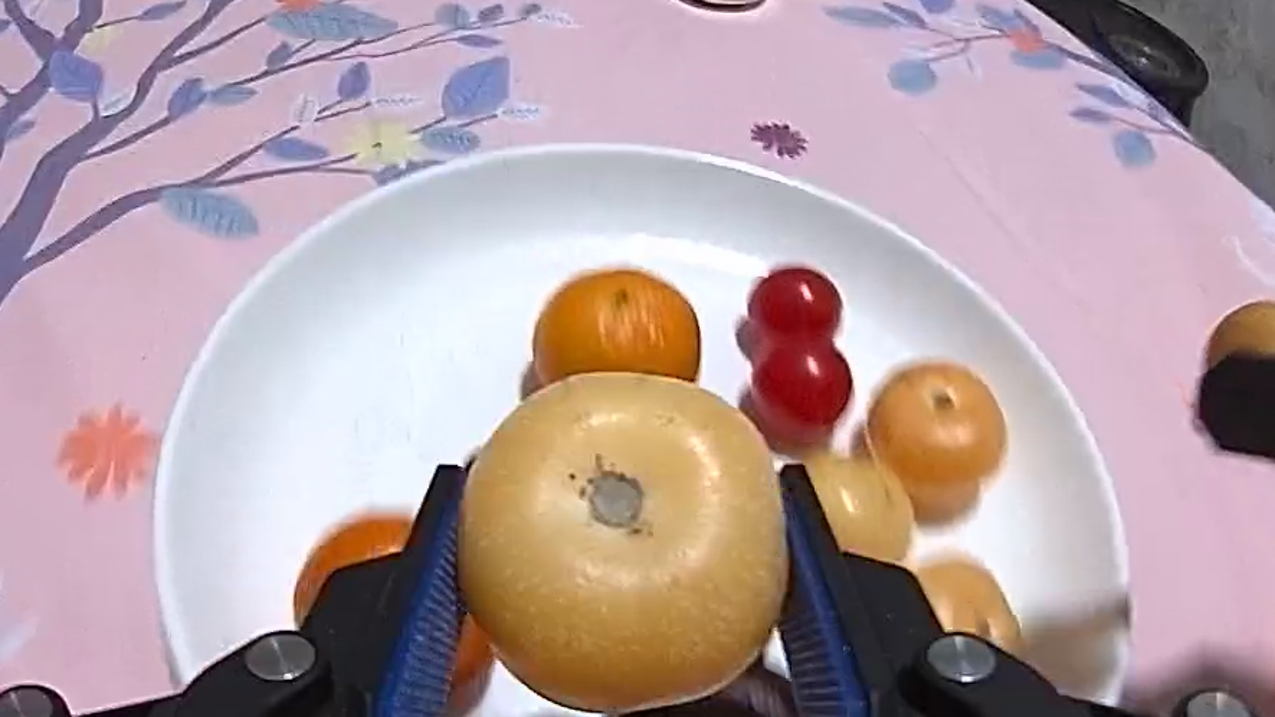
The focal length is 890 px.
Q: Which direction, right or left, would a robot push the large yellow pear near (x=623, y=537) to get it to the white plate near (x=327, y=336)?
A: Left
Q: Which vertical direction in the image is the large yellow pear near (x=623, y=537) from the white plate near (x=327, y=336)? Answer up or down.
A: Down
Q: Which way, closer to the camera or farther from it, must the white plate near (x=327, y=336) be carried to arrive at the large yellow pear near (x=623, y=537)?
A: Closer
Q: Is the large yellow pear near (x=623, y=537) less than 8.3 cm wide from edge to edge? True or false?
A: True
